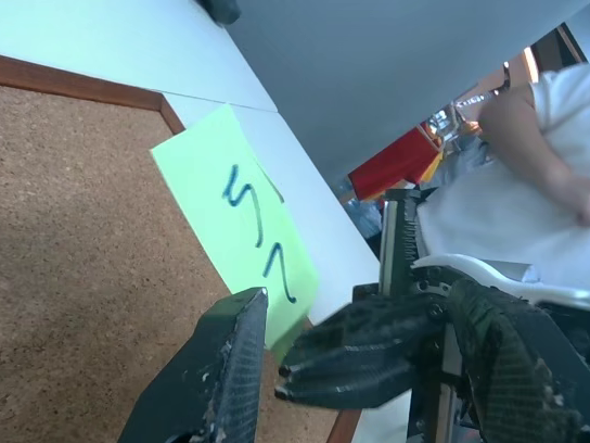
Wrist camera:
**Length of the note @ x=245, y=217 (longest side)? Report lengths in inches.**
2.8 inches

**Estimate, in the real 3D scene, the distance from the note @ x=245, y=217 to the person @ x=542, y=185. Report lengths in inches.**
31.3 inches

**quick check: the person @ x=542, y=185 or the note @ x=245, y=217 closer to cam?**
the note

